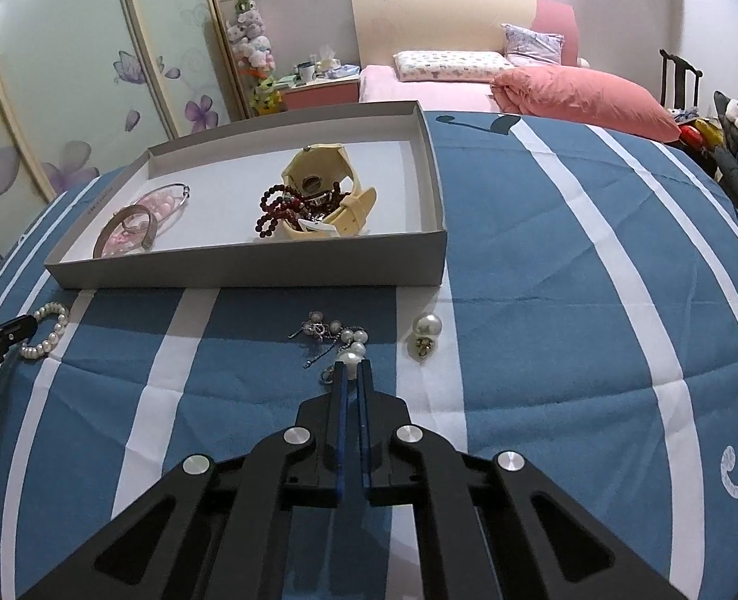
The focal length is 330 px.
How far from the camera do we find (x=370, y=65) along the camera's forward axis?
5.386 ft

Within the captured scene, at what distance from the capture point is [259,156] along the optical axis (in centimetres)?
29.1

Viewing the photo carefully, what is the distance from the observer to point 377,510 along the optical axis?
10.1 cm

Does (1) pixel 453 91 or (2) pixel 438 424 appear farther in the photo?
(1) pixel 453 91

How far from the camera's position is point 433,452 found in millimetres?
72

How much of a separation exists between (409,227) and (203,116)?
6.141ft

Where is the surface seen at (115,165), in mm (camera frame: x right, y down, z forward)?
(-1002, -529, 918)

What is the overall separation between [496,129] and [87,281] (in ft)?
1.337

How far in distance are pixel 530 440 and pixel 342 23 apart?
88.03 inches

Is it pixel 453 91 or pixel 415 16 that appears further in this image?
pixel 415 16

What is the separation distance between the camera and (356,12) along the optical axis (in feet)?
4.511

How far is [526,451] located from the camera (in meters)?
0.107

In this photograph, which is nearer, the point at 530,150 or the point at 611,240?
the point at 611,240

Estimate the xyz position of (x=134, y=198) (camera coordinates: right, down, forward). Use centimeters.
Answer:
(-26.6, -11.4, 28.6)

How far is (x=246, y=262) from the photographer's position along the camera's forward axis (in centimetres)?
15.5

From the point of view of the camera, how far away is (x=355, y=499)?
4.12 inches

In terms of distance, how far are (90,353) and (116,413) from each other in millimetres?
62

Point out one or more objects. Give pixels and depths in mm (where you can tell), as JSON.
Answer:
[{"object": "tray", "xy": [246, 268], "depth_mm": 160}, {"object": "cloth-covered table", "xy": [563, 263], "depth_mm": 166}, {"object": "cream watch", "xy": [326, 185], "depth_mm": 214}, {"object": "pearl earring", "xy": [426, 334], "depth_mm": 141}, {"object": "dark red bead strand", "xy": [278, 207]}]
